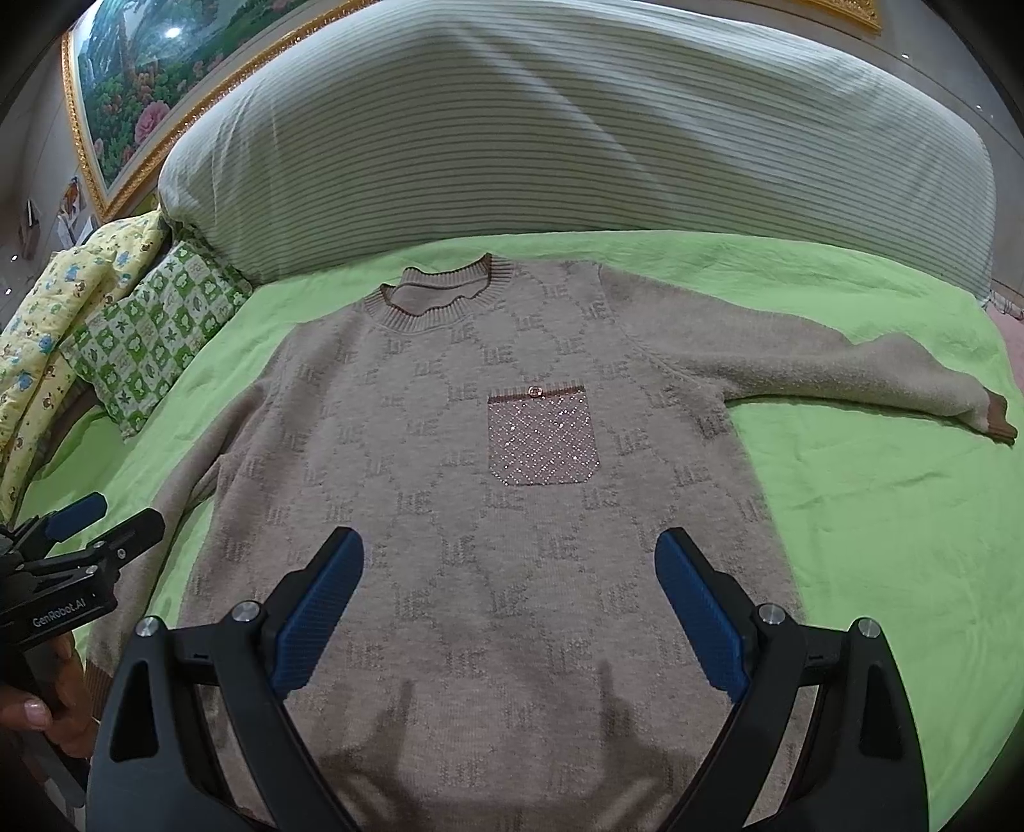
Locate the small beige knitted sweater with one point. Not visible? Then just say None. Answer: column 512, row 512
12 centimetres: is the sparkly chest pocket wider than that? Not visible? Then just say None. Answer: Nope
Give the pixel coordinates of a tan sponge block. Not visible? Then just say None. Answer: None
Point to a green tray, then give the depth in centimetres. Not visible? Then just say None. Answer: None
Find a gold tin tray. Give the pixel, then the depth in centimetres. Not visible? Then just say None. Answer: None
